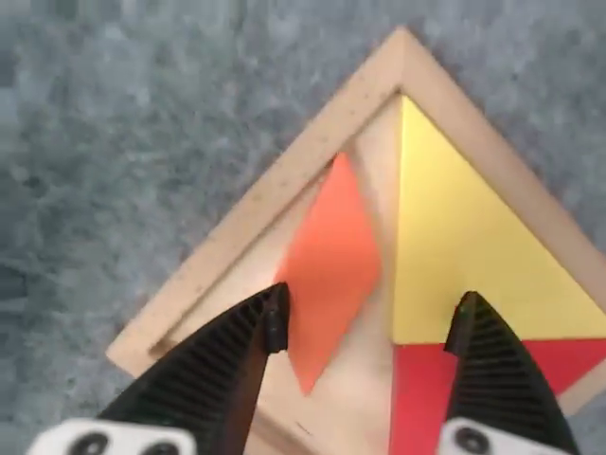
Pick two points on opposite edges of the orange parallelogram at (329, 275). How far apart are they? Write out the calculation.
Real size ≈ 2.7 cm
Opposite edges: (287, 254), (367, 295)
Size in the image = sqrt((367 - 287)^2 + (295 - 254)^2) = 90 px
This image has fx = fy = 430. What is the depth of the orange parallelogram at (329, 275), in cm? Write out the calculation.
Distance = focal length * real size / size in the image = 430 * 2.7 / 90 = 12.9 cm
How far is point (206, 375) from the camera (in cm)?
8.9
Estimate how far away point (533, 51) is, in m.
0.113
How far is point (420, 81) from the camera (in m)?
0.108
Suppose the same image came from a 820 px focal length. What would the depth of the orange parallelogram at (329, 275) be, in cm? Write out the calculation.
Distance = focal length * real size / size in the image = 820 * 2.7 / 90 = 24.6 cm
